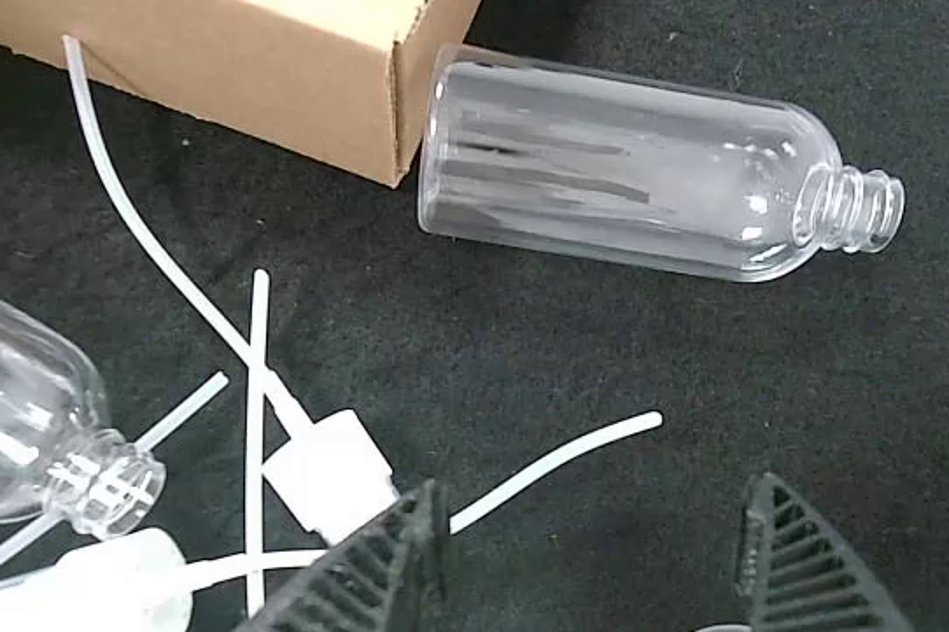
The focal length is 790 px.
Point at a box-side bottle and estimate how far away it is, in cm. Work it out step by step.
Position in the image: (618, 163)
Edges: (424, 136), (902, 216)
Span in the image = √((902 - 424)² + (216 - 136)²) = 485 px
Real span ≈ 11.2 cm
Distance from the camera = focal length × real span / span in the image = 790 × 11.2 / 485 = 18.2 cm
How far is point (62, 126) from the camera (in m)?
0.201
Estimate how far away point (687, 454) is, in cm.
19.6
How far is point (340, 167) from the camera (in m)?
0.204
